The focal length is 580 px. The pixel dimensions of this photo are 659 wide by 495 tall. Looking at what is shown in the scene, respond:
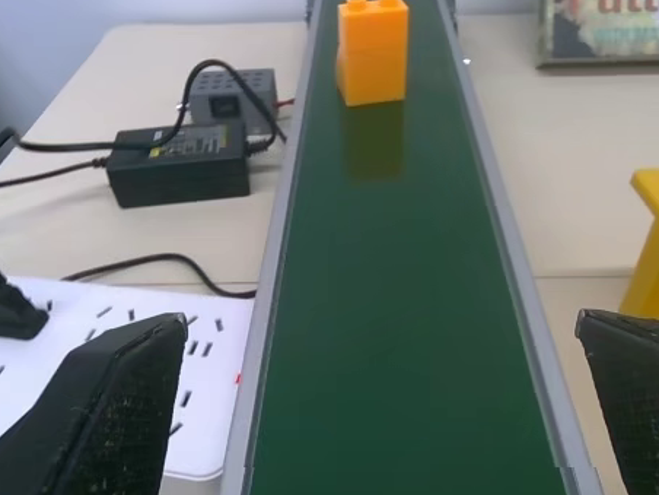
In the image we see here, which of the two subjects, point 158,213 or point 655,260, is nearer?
point 655,260

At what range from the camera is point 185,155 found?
364 mm

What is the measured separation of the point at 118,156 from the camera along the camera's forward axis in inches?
14.41

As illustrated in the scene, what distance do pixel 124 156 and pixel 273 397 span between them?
9.85 inches

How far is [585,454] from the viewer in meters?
0.145

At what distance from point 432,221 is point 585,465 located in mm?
109

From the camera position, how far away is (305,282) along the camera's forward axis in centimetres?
20.3

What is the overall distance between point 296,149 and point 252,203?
0.103 metres

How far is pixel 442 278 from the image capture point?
20.1 cm

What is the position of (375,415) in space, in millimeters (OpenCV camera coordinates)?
(13, 47, 159)

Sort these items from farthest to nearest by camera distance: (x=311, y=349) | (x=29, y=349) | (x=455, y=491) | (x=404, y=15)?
(x=404, y=15)
(x=29, y=349)
(x=311, y=349)
(x=455, y=491)

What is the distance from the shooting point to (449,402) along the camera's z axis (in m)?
0.160

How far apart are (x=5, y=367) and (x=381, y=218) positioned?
170mm

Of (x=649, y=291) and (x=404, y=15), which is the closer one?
(x=649, y=291)

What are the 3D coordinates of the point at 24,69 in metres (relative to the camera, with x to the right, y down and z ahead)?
(-0.355, -0.207, 0.679)

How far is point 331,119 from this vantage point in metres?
0.297

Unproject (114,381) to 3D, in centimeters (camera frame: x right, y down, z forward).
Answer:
(-2.7, 1.7, 7.2)

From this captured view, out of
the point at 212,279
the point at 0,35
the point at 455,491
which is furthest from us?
the point at 0,35

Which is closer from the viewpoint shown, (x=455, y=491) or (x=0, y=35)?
(x=455, y=491)

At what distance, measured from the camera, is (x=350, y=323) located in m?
0.186

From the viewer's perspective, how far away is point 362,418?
0.158 metres

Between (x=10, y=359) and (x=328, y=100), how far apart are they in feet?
0.655

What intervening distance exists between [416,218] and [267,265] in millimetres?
62
